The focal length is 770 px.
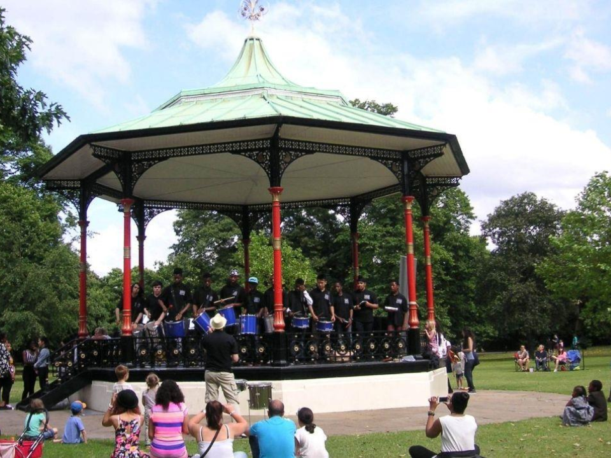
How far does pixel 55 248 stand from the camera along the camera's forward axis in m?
43.0

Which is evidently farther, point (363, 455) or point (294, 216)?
point (294, 216)

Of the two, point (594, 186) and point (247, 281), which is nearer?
point (247, 281)

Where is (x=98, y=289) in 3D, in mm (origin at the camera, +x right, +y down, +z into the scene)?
(-13132, 3853, 48530)

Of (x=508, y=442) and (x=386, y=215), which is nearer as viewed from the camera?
(x=508, y=442)

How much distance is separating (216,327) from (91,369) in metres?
6.24

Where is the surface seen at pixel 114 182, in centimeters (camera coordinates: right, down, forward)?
(-534, -131, 2148)

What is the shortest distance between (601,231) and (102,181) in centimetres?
3401

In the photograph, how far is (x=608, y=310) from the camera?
141 feet

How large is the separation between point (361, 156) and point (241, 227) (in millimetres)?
8380

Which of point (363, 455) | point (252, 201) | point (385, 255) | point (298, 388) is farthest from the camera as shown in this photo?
point (385, 255)

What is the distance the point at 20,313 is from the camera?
1584 inches

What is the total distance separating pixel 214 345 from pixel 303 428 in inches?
189

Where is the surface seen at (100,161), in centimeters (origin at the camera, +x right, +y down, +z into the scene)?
(-495, -162, 1852)

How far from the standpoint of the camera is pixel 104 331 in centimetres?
1866

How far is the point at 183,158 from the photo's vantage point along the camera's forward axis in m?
18.8

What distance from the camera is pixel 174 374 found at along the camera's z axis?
52.3 ft

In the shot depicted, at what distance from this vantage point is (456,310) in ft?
178

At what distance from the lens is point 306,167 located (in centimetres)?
2039

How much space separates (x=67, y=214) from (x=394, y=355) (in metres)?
35.9

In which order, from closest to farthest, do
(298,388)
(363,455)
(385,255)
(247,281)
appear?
1. (363,455)
2. (298,388)
3. (247,281)
4. (385,255)

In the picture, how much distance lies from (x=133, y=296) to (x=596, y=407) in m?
10.9

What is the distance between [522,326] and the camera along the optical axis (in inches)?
2374
